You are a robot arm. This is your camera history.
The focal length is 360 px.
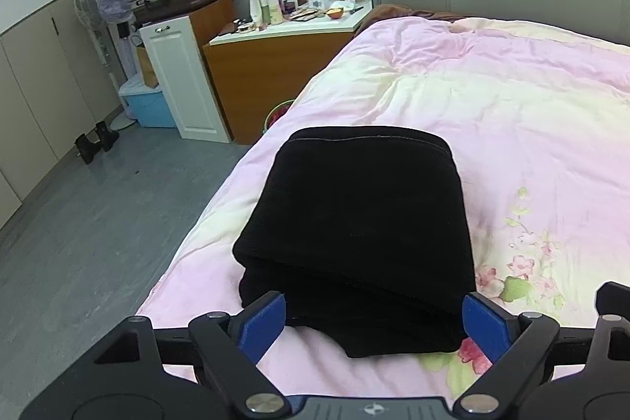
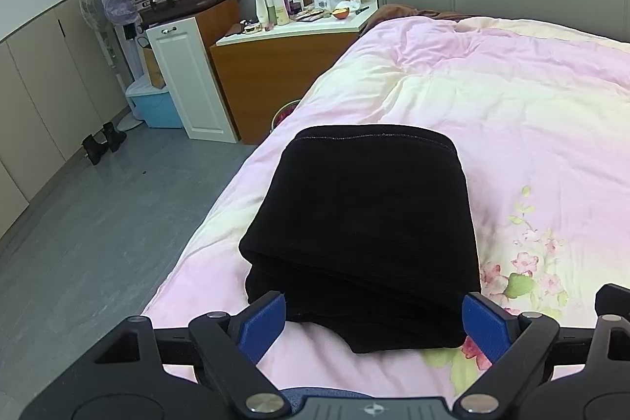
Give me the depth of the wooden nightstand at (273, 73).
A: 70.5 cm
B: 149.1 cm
B
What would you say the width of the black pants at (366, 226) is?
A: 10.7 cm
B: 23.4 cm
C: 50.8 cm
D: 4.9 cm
B
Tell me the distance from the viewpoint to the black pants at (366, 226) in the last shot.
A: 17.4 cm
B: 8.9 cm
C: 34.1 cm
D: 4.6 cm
C
